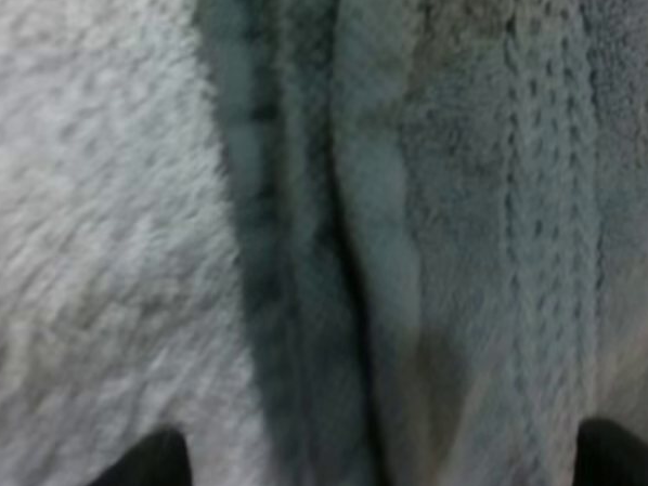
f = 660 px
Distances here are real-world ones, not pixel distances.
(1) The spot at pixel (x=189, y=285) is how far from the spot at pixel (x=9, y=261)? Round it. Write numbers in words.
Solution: one inch
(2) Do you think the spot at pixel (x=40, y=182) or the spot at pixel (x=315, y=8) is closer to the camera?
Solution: the spot at pixel (x=40, y=182)
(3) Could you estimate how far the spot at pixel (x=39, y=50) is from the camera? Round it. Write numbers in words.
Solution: three inches
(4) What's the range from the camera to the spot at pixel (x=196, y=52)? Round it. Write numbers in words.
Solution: four inches
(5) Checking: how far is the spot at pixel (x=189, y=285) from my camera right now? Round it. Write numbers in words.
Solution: four inches
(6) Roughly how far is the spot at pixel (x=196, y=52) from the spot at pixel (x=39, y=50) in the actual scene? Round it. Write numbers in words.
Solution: one inch
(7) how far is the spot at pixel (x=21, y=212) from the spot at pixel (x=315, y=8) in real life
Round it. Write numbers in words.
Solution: two inches
